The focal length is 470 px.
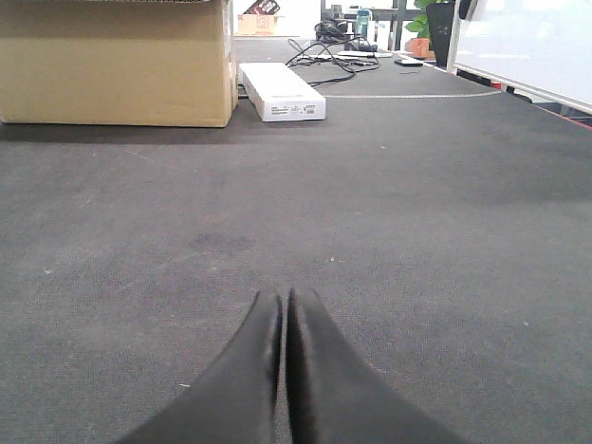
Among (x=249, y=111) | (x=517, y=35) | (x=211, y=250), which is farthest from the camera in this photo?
(x=517, y=35)

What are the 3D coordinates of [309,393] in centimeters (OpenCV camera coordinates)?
(0.2, 2.8, 7.9)

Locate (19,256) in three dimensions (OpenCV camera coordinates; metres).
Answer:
(-0.286, 0.036, 0.487)

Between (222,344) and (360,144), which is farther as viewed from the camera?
(360,144)

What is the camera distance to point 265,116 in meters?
1.011

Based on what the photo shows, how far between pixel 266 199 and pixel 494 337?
33.8 cm

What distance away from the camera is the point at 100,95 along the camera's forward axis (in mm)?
921

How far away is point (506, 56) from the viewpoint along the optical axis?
1381mm

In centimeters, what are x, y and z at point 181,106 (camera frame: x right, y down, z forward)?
(-23.1, -23.3, 93.9)

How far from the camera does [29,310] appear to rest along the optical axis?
406 mm

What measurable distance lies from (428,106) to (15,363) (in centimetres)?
105.9

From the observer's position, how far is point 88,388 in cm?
32.9

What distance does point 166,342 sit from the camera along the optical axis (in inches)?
14.67

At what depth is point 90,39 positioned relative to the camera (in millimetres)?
859

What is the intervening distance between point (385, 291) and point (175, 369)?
20.0cm

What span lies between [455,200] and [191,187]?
1.208 ft

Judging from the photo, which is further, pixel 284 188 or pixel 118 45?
pixel 118 45

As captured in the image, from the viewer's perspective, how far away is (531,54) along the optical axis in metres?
1.259

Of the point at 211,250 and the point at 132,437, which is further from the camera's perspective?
the point at 211,250

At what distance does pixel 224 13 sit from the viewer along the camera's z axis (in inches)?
34.77

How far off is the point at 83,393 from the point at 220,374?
29.4 cm

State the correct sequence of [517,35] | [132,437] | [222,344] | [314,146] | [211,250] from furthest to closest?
[517,35] > [314,146] > [211,250] > [222,344] > [132,437]

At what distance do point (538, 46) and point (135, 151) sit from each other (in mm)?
1055
